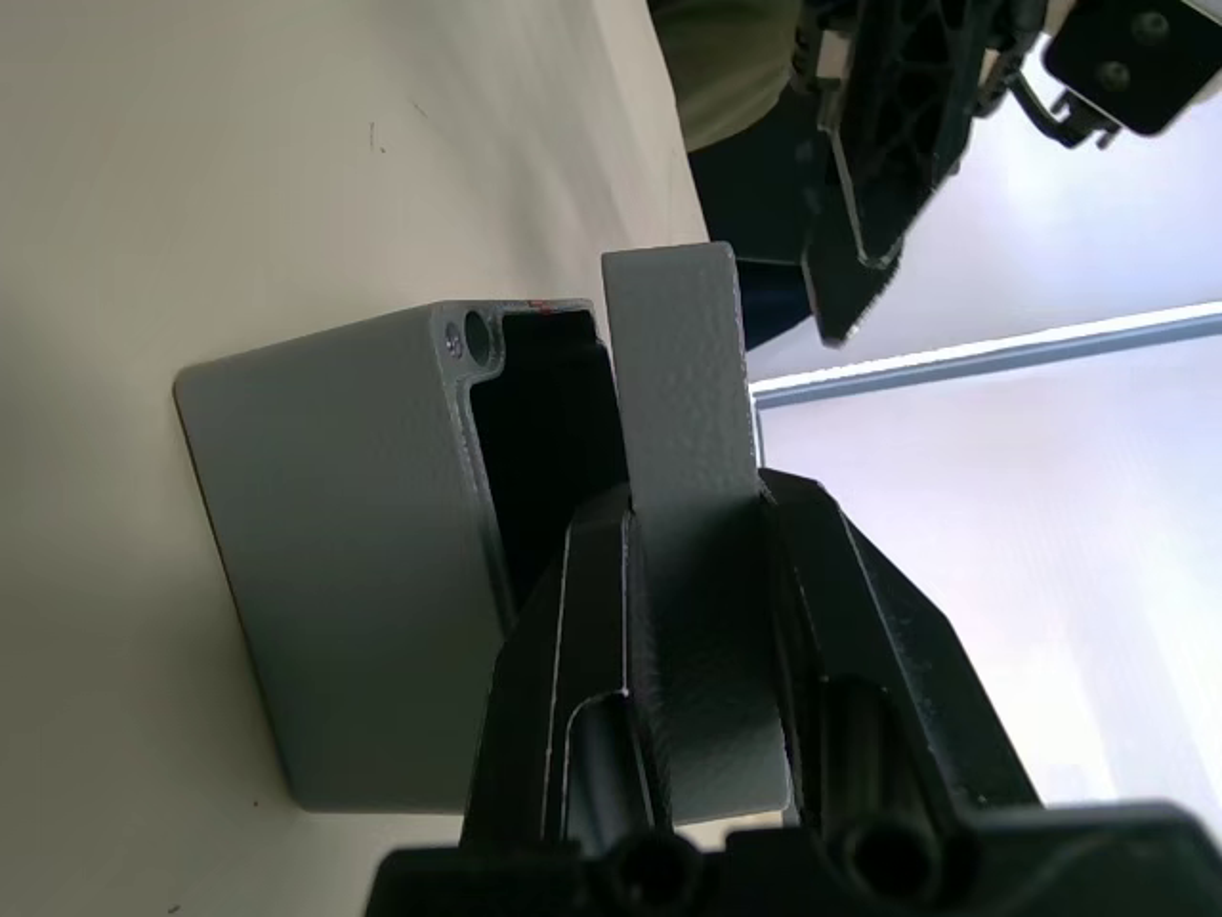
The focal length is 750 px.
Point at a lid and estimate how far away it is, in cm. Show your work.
Pixel: (690, 574)
Opposite edges: (662, 248), (718, 816)
Size in the image = sqrt((718 - 662)^2 + (816 - 248)^2) = 571 px
Physical size ≈ 7.1 cm
Depth = focal length * physical size / size in the image = 750 * 7.1 / 571 = 9.3 cm
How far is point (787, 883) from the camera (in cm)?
5.2
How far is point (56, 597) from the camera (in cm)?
8.8
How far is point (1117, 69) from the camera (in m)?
0.194
